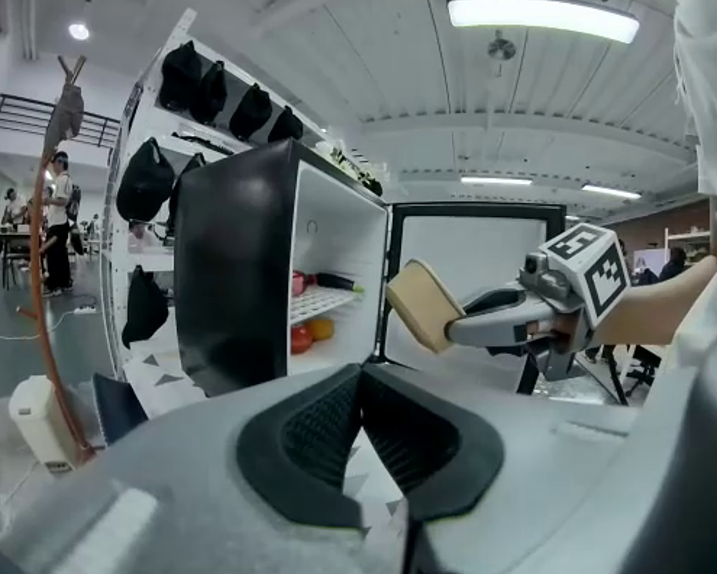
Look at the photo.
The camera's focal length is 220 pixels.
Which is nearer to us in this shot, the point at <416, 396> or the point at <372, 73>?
Should be the point at <416, 396>.
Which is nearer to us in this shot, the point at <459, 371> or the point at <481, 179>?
Should be the point at <459, 371>.
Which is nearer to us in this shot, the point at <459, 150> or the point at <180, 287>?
Should be the point at <180, 287>.
